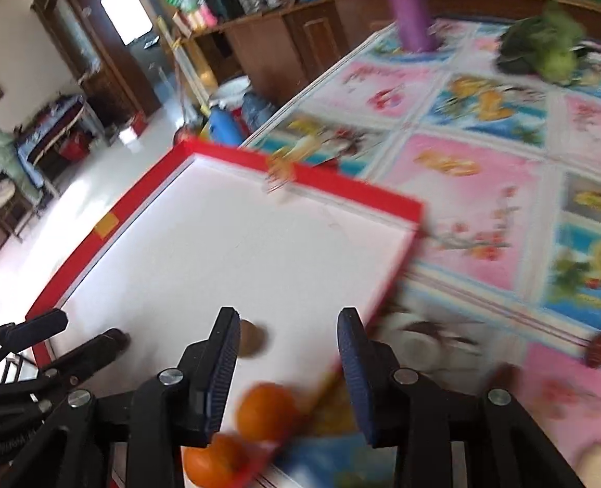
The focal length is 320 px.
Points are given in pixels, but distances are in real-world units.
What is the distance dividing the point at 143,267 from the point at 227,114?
151.9 centimetres

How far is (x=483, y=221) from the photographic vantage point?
0.193 meters

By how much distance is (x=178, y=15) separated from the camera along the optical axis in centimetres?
144.9

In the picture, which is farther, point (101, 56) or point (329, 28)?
point (101, 56)

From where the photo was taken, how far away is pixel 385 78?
36.2cm

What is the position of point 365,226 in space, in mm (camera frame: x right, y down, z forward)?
(45, -12, 217)

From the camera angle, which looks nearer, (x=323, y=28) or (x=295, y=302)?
(x=295, y=302)

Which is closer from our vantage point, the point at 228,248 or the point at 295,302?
the point at 295,302

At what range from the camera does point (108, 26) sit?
237.4cm

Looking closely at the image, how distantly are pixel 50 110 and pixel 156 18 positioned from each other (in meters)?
2.407

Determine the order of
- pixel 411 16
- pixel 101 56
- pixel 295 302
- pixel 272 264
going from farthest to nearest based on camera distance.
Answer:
pixel 101 56 → pixel 411 16 → pixel 272 264 → pixel 295 302

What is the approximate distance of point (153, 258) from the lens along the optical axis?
25.6 centimetres

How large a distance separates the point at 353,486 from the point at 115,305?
0.225 metres

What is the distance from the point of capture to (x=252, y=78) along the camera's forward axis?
62.08 inches

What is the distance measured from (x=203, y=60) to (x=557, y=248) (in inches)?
83.12

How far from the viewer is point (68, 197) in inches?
102.19

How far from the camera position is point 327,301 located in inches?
7.50

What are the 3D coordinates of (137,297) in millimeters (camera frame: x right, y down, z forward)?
(-132, 45, 233)

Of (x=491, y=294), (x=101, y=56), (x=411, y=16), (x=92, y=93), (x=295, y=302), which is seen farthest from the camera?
(x=92, y=93)

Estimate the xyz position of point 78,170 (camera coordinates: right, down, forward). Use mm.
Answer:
(-2564, -828, 2991)

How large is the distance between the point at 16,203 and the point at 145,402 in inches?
160.98

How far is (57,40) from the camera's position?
283.2 cm

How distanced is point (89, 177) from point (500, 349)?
11.352ft
